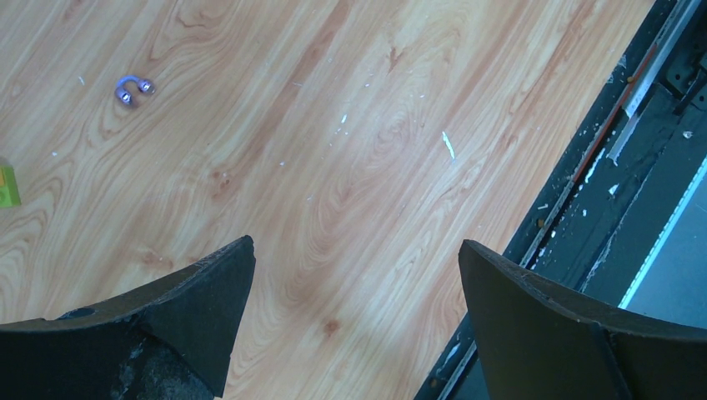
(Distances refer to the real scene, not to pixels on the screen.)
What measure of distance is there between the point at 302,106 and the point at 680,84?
1.351 feet

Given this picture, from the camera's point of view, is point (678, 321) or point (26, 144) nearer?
point (26, 144)

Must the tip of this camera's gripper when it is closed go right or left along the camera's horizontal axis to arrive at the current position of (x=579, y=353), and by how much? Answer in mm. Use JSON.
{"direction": "right", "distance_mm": 44}

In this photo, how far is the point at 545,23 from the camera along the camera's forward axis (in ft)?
1.195

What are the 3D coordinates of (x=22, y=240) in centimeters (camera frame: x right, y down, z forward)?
(-27.8, 3.0, 29.4)

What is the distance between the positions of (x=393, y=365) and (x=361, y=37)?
32.0cm

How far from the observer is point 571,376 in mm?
72

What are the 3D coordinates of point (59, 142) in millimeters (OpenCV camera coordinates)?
(-248, -50, 294)

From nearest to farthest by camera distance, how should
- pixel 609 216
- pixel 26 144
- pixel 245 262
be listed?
pixel 245 262 < pixel 26 144 < pixel 609 216

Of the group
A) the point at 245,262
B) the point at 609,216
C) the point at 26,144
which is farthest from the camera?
the point at 609,216

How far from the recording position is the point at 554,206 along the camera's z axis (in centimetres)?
39.8

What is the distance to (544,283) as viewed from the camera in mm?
98

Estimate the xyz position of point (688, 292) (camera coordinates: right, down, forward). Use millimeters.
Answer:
(384, 105, 417)

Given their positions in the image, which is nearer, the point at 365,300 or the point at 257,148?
the point at 257,148

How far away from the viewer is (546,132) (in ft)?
1.223

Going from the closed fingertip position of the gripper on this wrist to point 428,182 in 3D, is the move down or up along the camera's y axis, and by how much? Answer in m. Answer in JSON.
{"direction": "up", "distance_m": 0.038}

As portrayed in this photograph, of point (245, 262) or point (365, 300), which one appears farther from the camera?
point (365, 300)

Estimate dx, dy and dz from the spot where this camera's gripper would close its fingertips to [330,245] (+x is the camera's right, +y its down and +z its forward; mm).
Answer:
(-26, 22, 192)

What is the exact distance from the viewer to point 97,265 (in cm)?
30.6

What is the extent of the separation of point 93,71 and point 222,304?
0.953ft

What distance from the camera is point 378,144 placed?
13.48 inches

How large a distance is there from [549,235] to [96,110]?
0.448 meters

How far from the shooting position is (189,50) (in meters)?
0.307

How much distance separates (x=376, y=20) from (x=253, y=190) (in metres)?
0.194

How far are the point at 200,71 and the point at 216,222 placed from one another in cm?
13.2

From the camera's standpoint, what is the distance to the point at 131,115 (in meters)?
0.302

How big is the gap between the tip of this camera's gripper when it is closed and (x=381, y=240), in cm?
20.2
